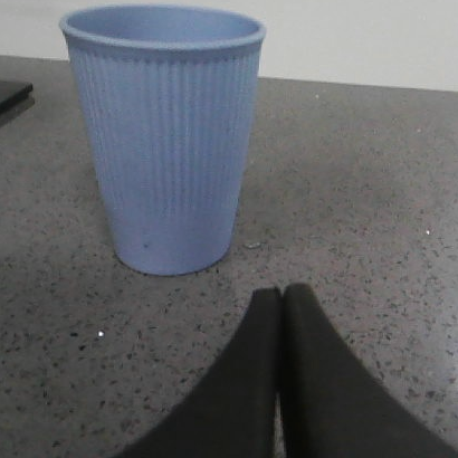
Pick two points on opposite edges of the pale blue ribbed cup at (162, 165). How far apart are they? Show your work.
True size ≈ 12.7 cm
Edge pixels: (162, 6), (162, 274)
Size in the image = 274 - 6 = 268 px
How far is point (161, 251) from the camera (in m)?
0.24
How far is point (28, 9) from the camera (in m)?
0.54
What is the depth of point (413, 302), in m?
0.25
